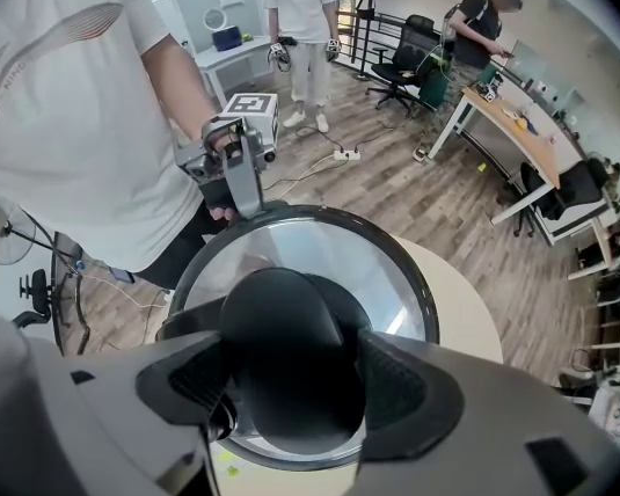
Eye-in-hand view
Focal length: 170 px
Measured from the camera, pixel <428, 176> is 4.7 ft away.
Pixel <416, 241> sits 4.1 ft from the camera.
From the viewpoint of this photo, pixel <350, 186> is 4.5 ft away.
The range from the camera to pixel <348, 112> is 5.6 ft.
